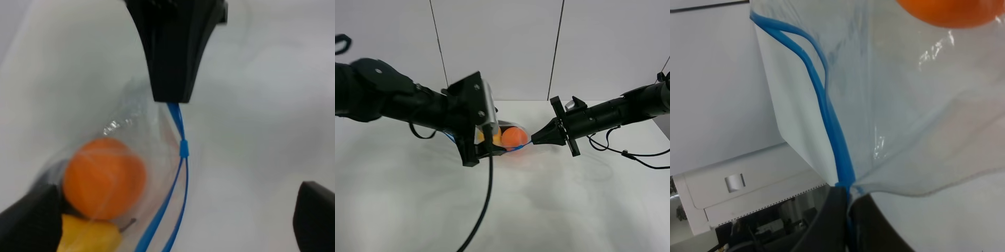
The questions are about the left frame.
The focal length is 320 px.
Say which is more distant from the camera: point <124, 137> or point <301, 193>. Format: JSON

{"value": "point <124, 137>"}

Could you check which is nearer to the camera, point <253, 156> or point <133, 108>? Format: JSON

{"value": "point <253, 156>"}

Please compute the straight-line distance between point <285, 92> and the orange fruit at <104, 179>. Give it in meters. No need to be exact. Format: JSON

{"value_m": 0.21}

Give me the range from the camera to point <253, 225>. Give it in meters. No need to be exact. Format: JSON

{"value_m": 0.30}

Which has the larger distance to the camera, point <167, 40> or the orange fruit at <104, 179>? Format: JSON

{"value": "orange fruit at <104, 179>"}

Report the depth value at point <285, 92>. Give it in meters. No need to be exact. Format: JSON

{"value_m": 0.34}

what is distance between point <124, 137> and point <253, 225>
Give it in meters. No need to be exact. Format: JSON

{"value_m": 0.18}

